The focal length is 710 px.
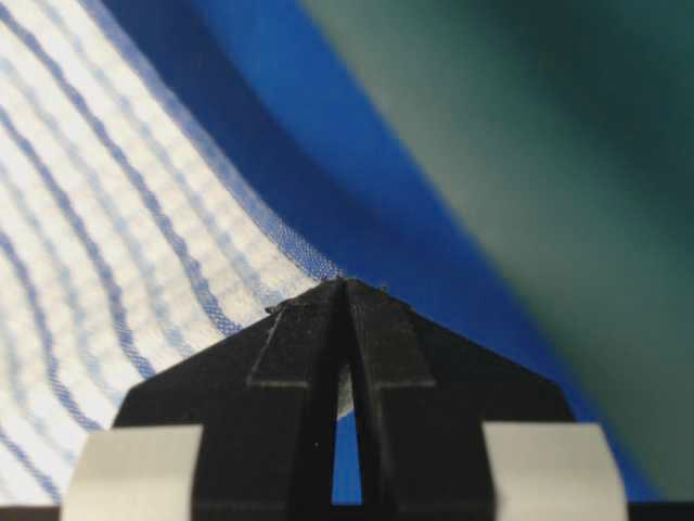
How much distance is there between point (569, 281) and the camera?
239 mm

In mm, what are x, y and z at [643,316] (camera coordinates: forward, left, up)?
(232, -99, -14)

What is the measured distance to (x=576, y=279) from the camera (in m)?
0.238

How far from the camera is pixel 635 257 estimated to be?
0.230 m

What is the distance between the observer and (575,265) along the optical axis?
0.778 ft

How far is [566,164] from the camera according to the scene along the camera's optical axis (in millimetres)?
234

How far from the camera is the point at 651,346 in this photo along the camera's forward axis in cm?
23.2

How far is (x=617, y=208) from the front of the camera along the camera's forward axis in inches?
9.08

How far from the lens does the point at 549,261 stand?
0.240m

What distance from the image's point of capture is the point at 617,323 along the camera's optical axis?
0.772 feet

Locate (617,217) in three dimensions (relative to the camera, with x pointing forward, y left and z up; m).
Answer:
(0.231, -0.090, 0.018)
